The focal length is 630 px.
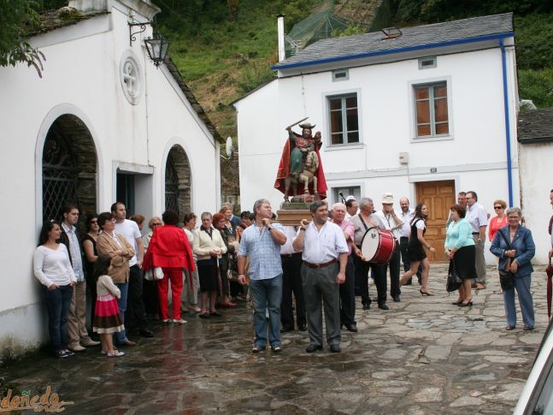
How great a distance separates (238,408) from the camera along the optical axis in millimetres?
5598

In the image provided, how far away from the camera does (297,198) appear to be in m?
9.71

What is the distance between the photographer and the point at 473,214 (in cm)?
1232

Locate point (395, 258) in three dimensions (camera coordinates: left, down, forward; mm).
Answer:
(-2020, 872, 10818)

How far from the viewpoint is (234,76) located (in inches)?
1591

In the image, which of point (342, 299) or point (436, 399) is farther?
point (342, 299)

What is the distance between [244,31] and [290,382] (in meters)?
46.0

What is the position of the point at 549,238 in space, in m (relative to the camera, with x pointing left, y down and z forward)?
(-6.85, 0.77, 16.02)

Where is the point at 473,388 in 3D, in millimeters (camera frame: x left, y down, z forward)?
(-1818, 1676, 5890)

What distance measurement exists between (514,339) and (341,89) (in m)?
12.0

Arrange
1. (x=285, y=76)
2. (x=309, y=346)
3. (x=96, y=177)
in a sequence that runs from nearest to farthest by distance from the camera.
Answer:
1. (x=309, y=346)
2. (x=96, y=177)
3. (x=285, y=76)

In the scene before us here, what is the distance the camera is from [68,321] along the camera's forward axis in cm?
820

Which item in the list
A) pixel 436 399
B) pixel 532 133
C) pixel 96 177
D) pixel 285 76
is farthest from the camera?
pixel 285 76

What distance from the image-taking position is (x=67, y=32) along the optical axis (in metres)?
9.00

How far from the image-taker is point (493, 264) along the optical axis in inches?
656

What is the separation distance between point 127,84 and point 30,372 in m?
5.36

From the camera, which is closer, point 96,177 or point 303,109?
point 96,177

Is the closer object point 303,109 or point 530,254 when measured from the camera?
point 530,254

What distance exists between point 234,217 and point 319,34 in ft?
72.8

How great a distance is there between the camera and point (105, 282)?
25.3ft

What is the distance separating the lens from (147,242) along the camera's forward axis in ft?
34.7

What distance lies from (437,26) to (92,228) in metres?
14.4

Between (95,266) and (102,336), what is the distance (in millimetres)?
874
